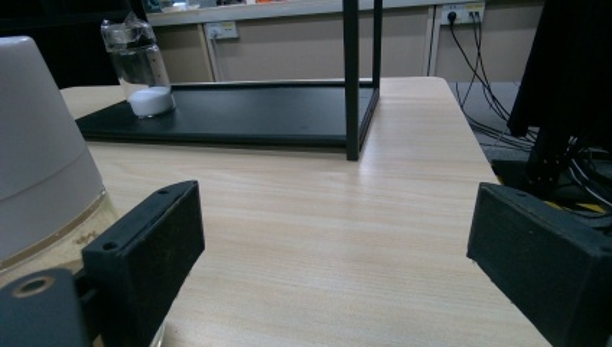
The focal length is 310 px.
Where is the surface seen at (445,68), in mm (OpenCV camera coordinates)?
(694, -520, 1551)

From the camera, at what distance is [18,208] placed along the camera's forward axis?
0.263 ft

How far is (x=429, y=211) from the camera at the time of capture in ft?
0.694

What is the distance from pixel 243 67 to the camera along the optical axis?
71.17 inches

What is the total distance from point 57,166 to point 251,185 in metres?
0.176

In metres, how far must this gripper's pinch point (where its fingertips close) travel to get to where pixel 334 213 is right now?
0.109

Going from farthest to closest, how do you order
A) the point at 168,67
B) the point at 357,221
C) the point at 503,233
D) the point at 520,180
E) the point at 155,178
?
the point at 168,67
the point at 520,180
the point at 155,178
the point at 357,221
the point at 503,233

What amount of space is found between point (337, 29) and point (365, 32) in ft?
0.480

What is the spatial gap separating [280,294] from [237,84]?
0.415 metres

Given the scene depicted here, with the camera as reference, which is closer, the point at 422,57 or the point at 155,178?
the point at 155,178

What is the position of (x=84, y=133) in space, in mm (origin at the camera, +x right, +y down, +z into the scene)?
(-269, -48, 379)

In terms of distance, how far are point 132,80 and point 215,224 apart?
0.907 feet

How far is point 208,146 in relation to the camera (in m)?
0.340

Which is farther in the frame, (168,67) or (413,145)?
(168,67)

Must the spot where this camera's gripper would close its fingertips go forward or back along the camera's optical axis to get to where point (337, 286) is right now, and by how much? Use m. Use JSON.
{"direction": "forward", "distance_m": 0.051}

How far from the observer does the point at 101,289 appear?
60 mm

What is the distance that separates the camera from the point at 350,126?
0.269 meters

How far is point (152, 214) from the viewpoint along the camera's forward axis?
0.239 feet

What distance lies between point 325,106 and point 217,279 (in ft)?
0.886

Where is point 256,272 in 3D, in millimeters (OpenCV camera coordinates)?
(-28, 56, 177)

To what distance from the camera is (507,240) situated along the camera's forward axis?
0.269ft

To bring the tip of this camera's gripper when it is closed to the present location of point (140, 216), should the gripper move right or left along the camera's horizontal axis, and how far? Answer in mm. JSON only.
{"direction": "left", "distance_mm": 47}

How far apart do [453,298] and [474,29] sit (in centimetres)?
162.7

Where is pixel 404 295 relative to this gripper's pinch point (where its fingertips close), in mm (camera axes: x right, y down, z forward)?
(41, 54, 43)

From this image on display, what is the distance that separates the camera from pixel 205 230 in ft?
0.704

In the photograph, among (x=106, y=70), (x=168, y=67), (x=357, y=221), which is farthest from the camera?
(x=168, y=67)

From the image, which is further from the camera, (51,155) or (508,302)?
(508,302)
